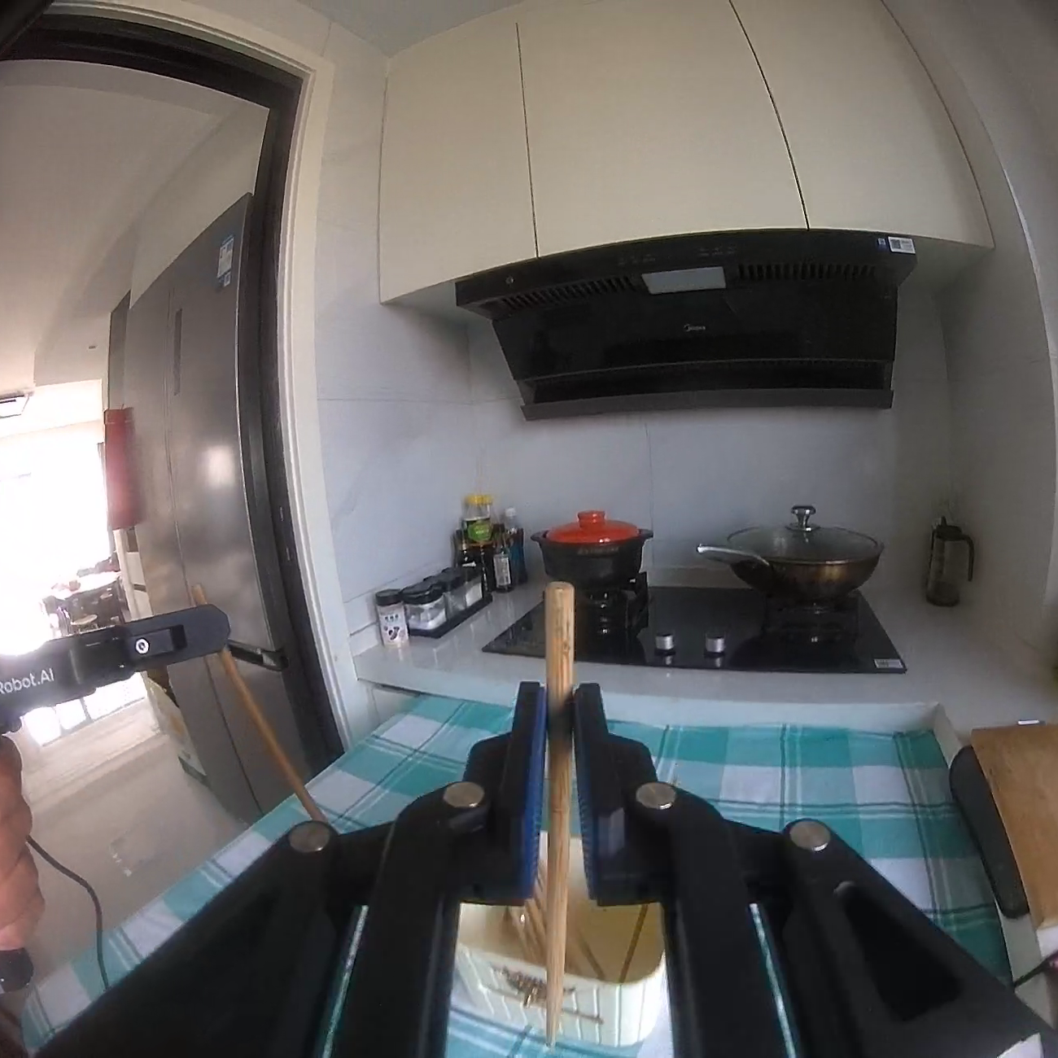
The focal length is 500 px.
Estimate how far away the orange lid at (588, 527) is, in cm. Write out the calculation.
True span ≈ 17.1 cm
Edges: (554, 527), (638, 527)
Apparent span = 638 − 554 = 84 px
Depth = focal length × true span ÷ apparent span = 500 × 17.1 ÷ 84 = 101.8 cm
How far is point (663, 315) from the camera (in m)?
0.929
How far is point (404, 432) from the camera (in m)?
1.070
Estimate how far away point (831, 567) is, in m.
0.741
